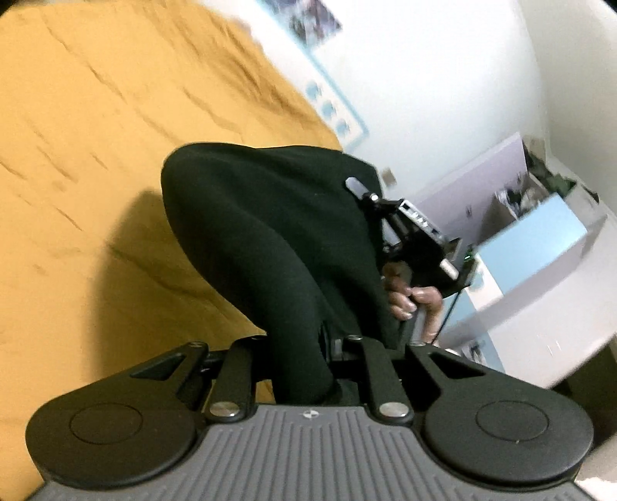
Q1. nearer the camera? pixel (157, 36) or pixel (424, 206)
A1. pixel (157, 36)

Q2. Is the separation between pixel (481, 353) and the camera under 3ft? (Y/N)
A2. N

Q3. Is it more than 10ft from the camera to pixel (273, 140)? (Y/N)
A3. N

